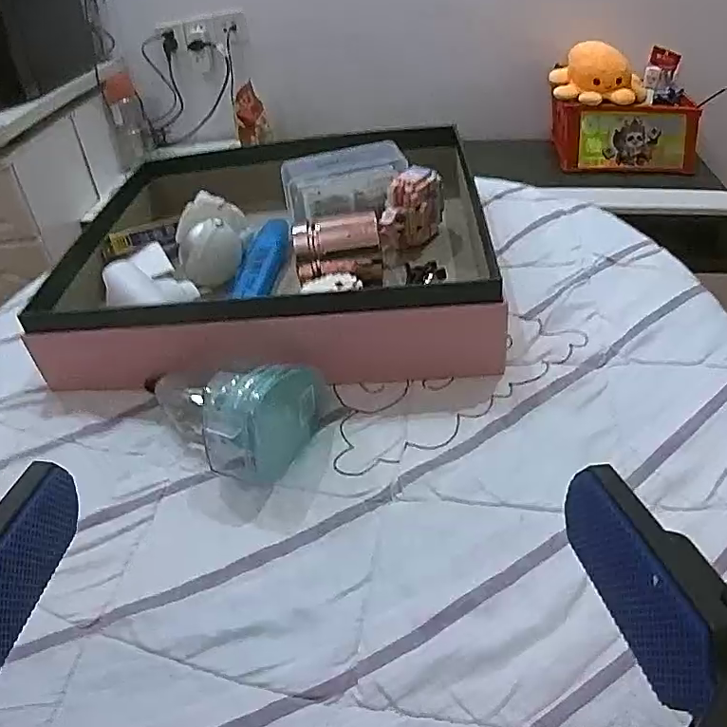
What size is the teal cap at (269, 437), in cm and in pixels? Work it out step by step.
True span ≈ 5.4 cm
Opposite edges: (261, 367), (274, 482)
Apparent span = sqrt((274 - 261)^2 + (482 - 367)^2) = 116 px
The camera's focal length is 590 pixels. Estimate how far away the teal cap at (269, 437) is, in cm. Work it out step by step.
Depth = focal length * true span / apparent span = 590 * 5.4 / 116 = 27.5 cm
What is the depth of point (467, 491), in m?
0.244
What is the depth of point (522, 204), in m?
0.443
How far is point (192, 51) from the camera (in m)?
1.364
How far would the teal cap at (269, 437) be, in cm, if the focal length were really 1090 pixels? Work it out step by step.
Depth = focal length * true span / apparent span = 1090 * 5.4 / 116 = 50.7 cm
